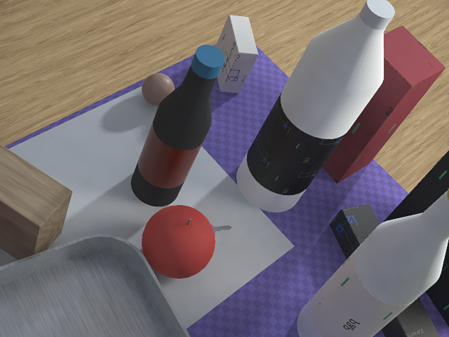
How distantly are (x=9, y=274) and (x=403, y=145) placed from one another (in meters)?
1.940

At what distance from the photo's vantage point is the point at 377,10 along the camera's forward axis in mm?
714

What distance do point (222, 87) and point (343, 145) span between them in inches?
7.38

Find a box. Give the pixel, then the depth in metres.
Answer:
[236, 53], 0.973 metres

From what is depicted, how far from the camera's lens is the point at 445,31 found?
2.961 metres

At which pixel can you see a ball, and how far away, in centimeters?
[156,88], 94.0 centimeters

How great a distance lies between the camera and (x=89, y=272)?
0.801 meters

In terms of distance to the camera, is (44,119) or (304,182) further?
(44,119)

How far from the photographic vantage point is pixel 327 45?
29.52 inches

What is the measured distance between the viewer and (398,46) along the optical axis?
2.868ft

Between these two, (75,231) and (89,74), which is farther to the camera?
(89,74)

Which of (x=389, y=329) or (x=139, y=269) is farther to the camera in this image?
(x=389, y=329)

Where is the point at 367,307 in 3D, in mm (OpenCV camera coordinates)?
(142, 139, 733)

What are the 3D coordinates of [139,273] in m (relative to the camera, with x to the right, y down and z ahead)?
(-0.092, 0.114, 0.803)

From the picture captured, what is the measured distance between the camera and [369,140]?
3.016 feet

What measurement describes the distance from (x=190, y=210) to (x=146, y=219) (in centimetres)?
8.2

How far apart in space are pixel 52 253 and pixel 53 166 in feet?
0.463

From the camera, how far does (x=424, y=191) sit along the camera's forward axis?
895mm

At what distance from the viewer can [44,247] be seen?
0.787 meters
